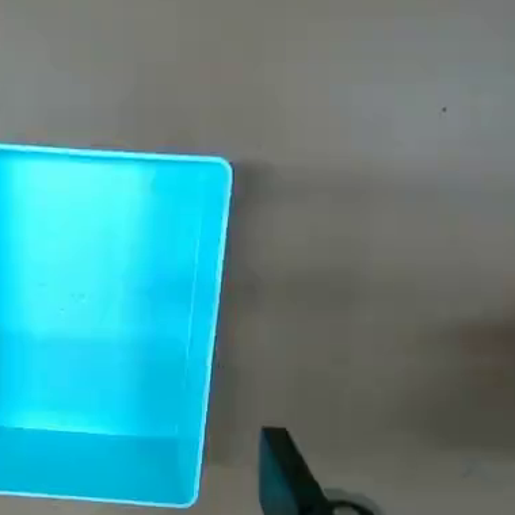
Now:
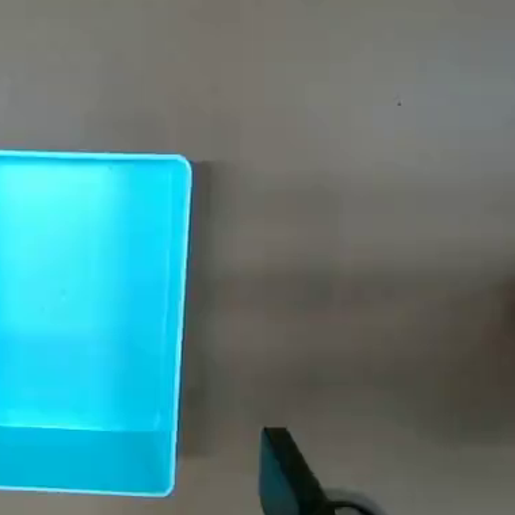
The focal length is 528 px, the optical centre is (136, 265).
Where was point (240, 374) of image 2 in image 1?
[268, 383]
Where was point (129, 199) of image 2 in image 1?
[161, 199]
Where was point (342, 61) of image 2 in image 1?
[392, 62]
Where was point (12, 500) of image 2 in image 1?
[27, 503]
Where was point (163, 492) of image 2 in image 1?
[186, 503]
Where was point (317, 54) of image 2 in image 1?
[366, 54]
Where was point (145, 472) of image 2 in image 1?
[167, 481]
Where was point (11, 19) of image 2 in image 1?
[46, 5]
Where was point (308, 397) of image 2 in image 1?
[336, 409]
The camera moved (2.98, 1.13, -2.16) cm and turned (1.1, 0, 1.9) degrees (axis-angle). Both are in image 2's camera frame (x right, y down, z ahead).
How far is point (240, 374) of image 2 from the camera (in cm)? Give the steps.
In image 1: (268, 383)
Lens distortion: small
With the camera's turn undone = (268, 383) rotated by (-1.1, 0, -1.9) degrees = (273, 389)
Disparity in x = 273 - 240 = 33 px
Pixels from centre = 273 - 136 = 137 px
Depth = (focal length × move right - pixels from centre × move ahead) / disparity = (528 × 2.98 - 137 × (-2.16)) / 33 = (1573.44 - (-295.92)) / 33 = 1869.36 / 33 = 56.6 cm
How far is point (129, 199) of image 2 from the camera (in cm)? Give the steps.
In image 1: (161, 199)
Lens distortion: small
With the camera's turn undone = (161, 199) rotated by (-1.1, 0, -1.9) degrees = (159, 208)
Disparity in x = 159 - 129 = 30 px
Pixels from centre = 159 - 136 = 23 px
Depth = (focal length × move right - pixels from centre × move ahead) / disparity = (528 × 2.98 - 23 × (-2.16)) / 30 = (1573.44 - (-49.68)) / 30 = 1623.12 / 30 = 54.1 cm
